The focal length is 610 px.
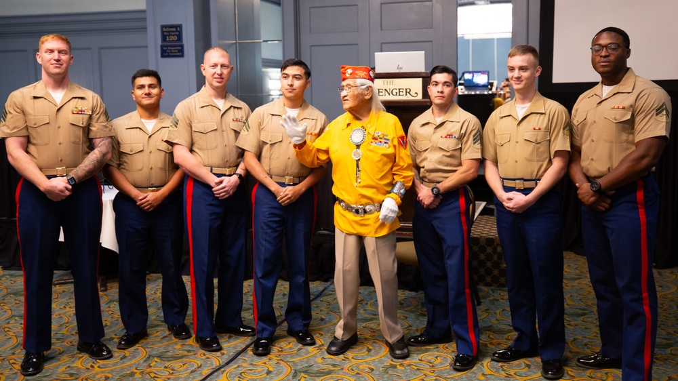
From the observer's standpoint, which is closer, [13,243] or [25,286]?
[25,286]

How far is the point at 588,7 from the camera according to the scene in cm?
575

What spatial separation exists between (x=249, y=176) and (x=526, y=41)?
10.6 ft

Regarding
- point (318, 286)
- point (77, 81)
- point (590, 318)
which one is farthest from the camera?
point (77, 81)

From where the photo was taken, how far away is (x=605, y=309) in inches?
122

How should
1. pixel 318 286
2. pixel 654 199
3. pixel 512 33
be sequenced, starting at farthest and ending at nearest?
pixel 512 33
pixel 318 286
pixel 654 199

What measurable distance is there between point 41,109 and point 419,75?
237cm

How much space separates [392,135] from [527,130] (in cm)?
68

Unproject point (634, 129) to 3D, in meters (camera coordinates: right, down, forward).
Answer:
(1.37, -0.28, 2.81)

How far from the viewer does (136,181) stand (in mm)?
3521

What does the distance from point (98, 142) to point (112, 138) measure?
15cm

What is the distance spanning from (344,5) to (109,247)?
3.86m

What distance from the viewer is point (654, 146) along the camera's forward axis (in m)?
2.74

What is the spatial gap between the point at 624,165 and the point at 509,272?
799 millimetres

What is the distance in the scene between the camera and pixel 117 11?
7566mm

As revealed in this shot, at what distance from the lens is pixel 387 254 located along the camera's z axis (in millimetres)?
3260

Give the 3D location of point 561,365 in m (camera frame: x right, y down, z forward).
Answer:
(1.15, 0.90, 3.12)

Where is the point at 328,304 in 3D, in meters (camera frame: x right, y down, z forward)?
(-0.07, 0.81, 4.32)

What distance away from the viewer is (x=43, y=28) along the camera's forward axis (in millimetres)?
7902

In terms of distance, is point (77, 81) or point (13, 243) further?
point (77, 81)

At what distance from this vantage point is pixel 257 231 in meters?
3.47

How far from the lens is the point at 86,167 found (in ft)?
10.4

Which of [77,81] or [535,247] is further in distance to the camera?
[77,81]
